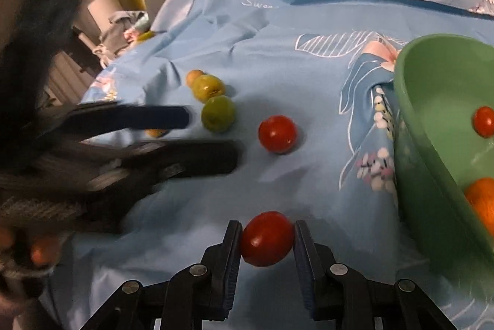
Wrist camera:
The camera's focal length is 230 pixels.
Operator: Scanning this image right to left, as in Arabic, would you reach the green bowl at (444, 76) before or after the centre?
1) before 2) after
Robot: 1
Operator: Suppose the image is rotated 180 degrees. Which of the small red tomato at (267, 239) or the green fruit at (217, 115) would end up nearer the top edge?
1) the small red tomato 2) the green fruit
Robot: 1
Operator: If a depth image from this camera shows near things brighter, would the green fruit at (217, 115) appear brighter than the small red tomato at (267, 239)?
1) yes 2) no
Robot: 2
Operator: If the small red tomato at (267, 239) and the green fruit at (217, 115) were slid sideways until both sat on one line of sight from the camera, which would be hidden behind the other, the small red tomato at (267, 239) or the green fruit at (217, 115)?
1) the green fruit 2) the small red tomato
Robot: 1
Operator: If you spun the picture half a turn, which of the small red tomato at (267, 239) or the green fruit at (217, 115) would sit higher in the frame?
1) the green fruit 2) the small red tomato
Robot: 2
